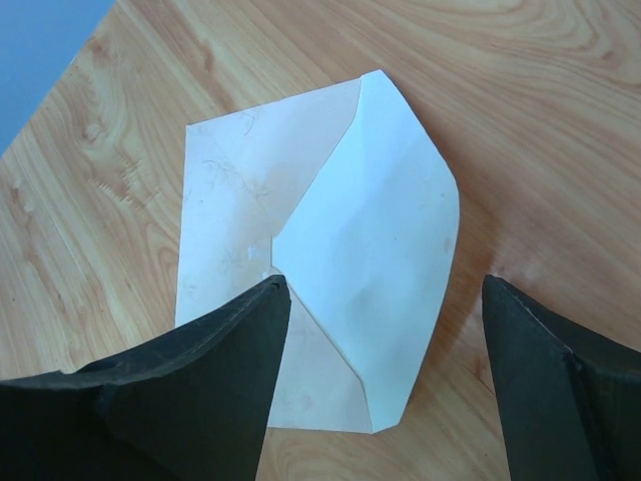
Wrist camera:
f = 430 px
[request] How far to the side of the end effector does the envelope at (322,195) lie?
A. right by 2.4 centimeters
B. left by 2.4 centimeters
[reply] B
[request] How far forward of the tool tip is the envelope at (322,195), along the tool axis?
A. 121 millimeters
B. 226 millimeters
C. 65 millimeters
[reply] C
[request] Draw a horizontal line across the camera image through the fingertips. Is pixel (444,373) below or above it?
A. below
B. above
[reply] A
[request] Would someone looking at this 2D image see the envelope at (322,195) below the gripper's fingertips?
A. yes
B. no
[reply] B
